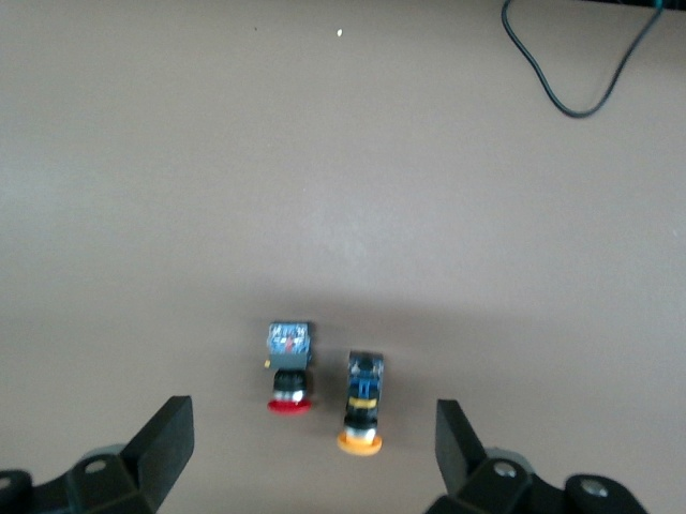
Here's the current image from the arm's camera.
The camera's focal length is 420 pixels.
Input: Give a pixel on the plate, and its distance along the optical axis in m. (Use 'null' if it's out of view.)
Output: null
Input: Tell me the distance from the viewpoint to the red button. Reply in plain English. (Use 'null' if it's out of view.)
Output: Roughly 0.357 meters from the viewpoint.
